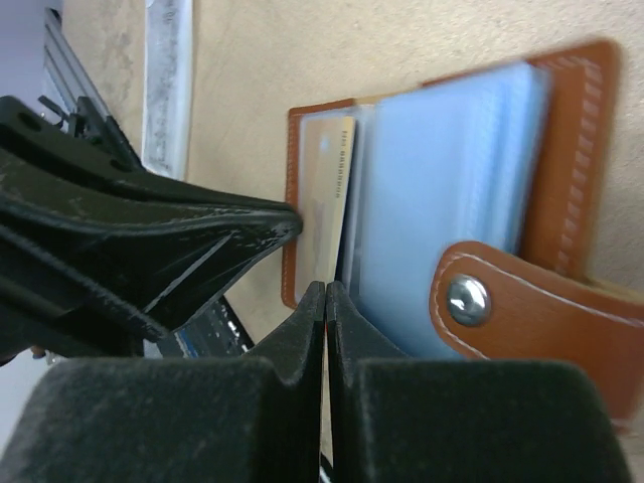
What's the camera's distance to point x=458, y=28?
Answer:
13.5 cm
What's the camera's distance to point x=157, y=293?
Answer:
16.8 cm
What's the camera's distance to point x=35, y=53?
Answer:
54.9 cm
What's the camera's distance to point x=237, y=35?
Answer:
22.8 cm
What's the camera's distance to point x=92, y=16?
Answer:
40.9 cm
What's the camera's distance to point x=348, y=49?
Answer:
17.1 cm
